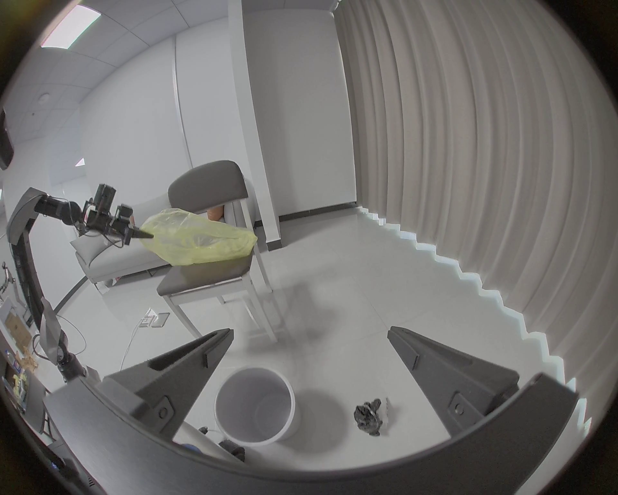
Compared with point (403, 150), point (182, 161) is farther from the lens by 0.4 metres.
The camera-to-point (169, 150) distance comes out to 1.5 metres.
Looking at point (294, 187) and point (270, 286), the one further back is point (294, 187).
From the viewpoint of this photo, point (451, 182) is 0.8 metres away.
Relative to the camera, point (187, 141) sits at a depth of 1.5 metres.
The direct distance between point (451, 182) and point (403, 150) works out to 0.6 metres.
